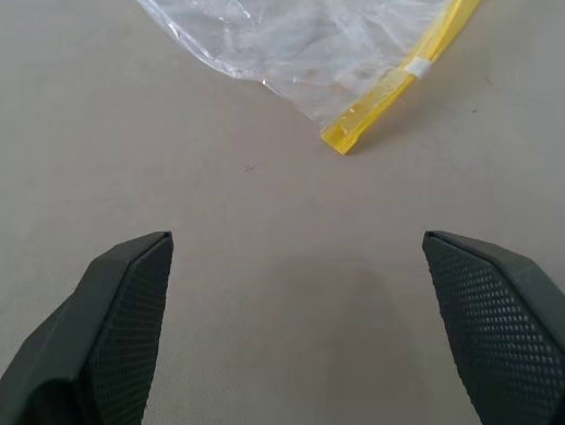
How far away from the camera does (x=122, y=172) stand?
0.476 feet

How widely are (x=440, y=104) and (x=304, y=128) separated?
0.056 meters

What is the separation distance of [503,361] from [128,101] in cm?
15.0

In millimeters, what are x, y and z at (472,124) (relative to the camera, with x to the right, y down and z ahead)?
(73, -34, 169)

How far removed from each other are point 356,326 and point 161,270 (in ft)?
0.168

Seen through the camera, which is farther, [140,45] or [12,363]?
[140,45]

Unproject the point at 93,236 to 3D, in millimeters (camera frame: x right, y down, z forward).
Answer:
(-59, 8, 131)

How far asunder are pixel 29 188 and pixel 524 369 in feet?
0.473

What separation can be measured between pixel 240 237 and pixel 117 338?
2.74 inches

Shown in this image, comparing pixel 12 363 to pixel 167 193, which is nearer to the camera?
pixel 12 363

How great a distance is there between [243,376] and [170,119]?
3.93 inches

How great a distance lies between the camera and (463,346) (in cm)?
8.6

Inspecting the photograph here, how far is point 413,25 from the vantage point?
18.7 cm

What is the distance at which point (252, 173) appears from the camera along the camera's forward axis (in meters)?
0.148

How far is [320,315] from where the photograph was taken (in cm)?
11.4

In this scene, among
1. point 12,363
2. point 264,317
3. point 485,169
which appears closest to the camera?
point 12,363

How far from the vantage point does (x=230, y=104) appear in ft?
0.547

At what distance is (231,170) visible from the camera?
0.486 feet

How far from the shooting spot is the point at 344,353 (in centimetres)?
10.5

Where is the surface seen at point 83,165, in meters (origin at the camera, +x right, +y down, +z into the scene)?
(-0.069, -0.016, 0.145)

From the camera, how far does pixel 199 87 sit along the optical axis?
171 mm

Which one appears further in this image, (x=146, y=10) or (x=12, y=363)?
(x=146, y=10)

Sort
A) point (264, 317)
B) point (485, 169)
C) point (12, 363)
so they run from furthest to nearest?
point (485, 169) → point (264, 317) → point (12, 363)
